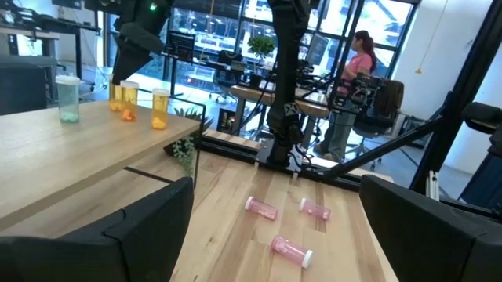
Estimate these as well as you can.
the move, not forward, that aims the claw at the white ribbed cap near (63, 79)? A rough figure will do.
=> left: 26 cm and up: 2 cm
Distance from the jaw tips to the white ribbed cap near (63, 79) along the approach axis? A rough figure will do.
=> 24 cm
